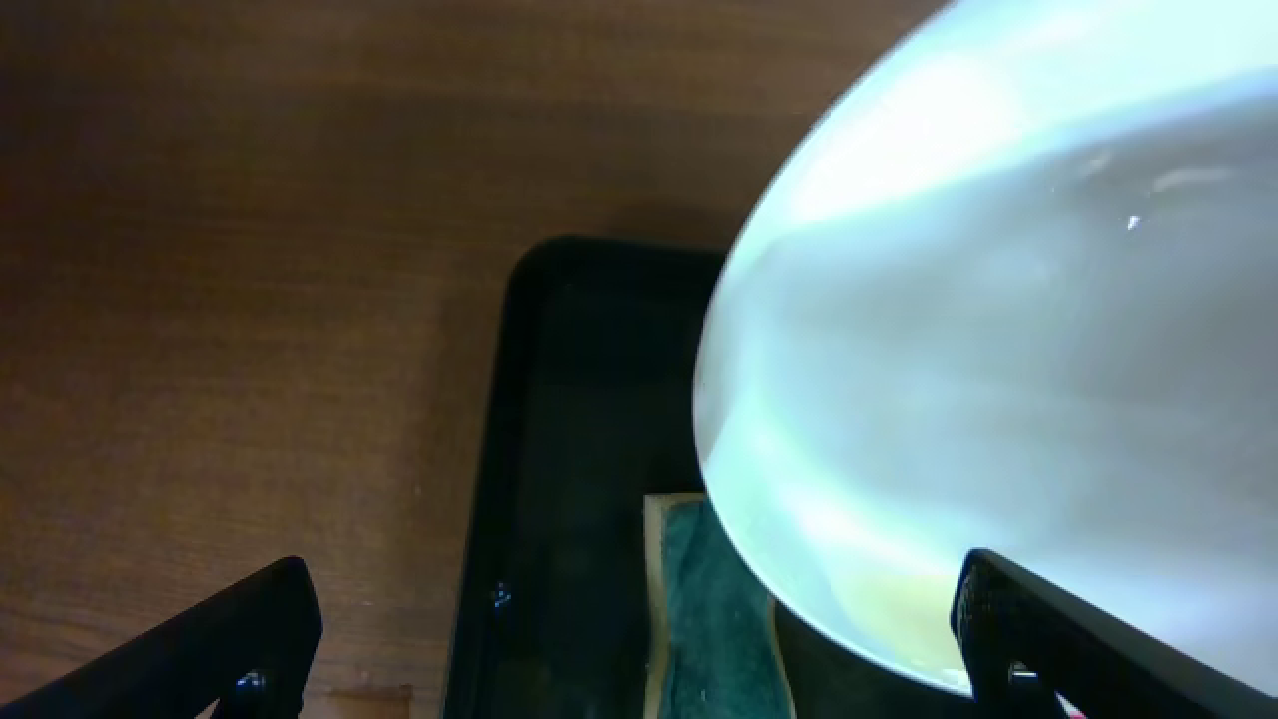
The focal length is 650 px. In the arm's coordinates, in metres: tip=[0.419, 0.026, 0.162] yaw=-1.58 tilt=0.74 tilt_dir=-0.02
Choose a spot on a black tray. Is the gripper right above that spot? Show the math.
Black tray: pixel (588, 440)
Where the gripper would land: (632, 564)
Error right in the picture ~ -0.019 m
Error up in the picture ~ 0.049 m
Picture right, in the arm's axes = (cos(yaw), sin(yaw)) = (cos(-1.58), sin(-1.58)) = (-0.009, -1.000)
Picture up, in the arm's axes = (-sin(yaw), cos(yaw)) = (1.000, -0.009)
Move = error right * picture right + error up * picture up = -0.019 * (-0.009, -1.000) + 0.049 * (1.000, -0.009) = (0.049, 0.019) m
Goal = tip + move = (0.419, 0.026) + (0.049, 0.019) = (0.468, 0.045) m
Length of the move = sqrt(0.049**2 + 0.019**2) = 0.053 m
Lined up (within 0.02 m)? 0.053 >= 0.02, so no
